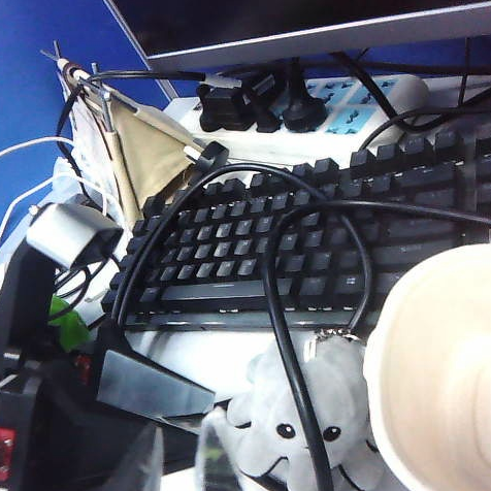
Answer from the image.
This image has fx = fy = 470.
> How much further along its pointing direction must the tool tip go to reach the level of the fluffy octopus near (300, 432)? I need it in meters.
0.08
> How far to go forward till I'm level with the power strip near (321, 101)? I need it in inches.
14
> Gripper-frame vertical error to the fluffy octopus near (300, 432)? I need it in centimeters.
down: 11
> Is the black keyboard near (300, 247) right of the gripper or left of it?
right
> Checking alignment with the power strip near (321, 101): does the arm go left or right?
right
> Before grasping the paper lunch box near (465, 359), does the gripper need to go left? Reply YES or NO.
NO
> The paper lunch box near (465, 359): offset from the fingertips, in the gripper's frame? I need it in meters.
right: 0.12, down: 0.08, forward: 0.10
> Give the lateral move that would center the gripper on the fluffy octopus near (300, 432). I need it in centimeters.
right: 4
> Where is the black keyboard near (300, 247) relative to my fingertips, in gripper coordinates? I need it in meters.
right: 0.06, down: 0.09, forward: 0.21
